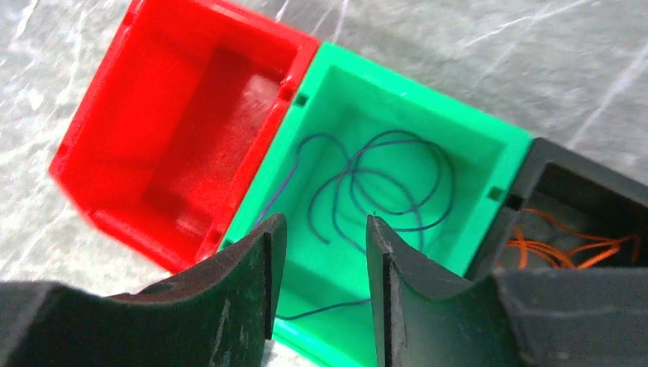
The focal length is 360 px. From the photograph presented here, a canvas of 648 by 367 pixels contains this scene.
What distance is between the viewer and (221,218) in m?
0.202

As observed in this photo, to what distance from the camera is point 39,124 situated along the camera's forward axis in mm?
323

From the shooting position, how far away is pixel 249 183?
0.657 ft

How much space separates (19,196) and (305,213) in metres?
0.259

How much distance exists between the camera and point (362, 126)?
0.264 m

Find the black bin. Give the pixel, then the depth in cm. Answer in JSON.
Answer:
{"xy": [598, 173], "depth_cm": 16.5}

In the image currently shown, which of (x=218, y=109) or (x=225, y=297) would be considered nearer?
(x=225, y=297)

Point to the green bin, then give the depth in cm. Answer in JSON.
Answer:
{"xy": [412, 84], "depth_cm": 18.4}

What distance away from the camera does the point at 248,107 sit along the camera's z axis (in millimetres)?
284

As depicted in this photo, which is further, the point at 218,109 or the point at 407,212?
the point at 218,109

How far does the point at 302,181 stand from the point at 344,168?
0.035 m

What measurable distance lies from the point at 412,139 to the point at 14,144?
345 millimetres

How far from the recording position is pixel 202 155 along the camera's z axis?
0.290 metres

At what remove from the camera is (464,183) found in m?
0.238

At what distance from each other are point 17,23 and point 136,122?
193 mm

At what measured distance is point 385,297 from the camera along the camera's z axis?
8.7cm

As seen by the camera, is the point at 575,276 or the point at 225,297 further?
the point at 225,297

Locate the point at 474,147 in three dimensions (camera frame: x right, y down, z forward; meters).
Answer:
(0.088, -0.021, 0.206)

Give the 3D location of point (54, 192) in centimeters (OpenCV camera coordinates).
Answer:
(-23.2, 0.7, 31.7)

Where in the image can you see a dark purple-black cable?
[379, 173]
